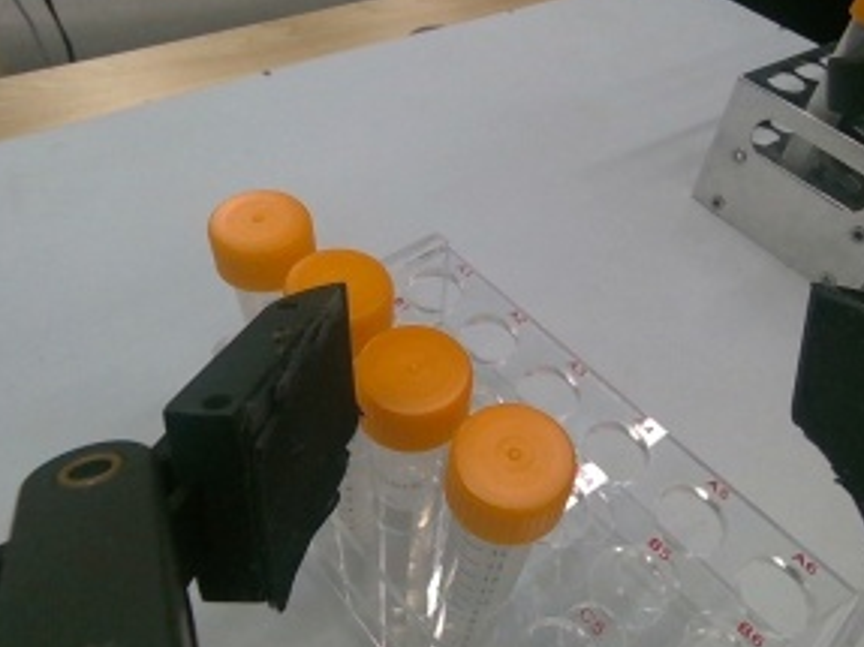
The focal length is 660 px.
* **camera-nearest of the orange-capped tube near (x=347, y=266) and the orange cap near (x=510, y=461):** The orange cap.
* **the orange cap near (x=510, y=461) physical width:** 0.02 meters.
* **3D dist the orange-capped tube near (x=347, y=266) to the orange cap near (x=510, y=461):** 0.05 meters.
